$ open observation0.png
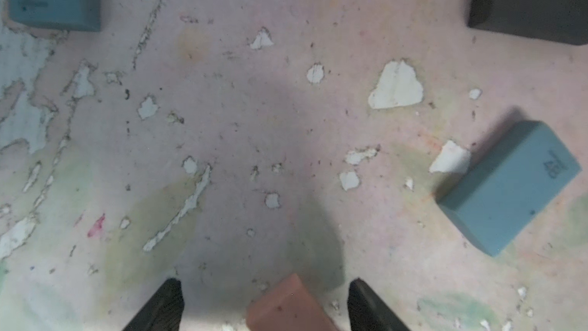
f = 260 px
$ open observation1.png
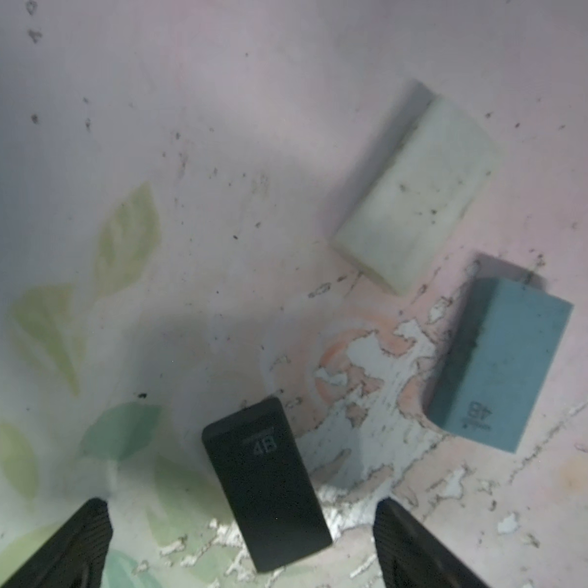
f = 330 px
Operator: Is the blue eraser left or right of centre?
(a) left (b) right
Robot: b
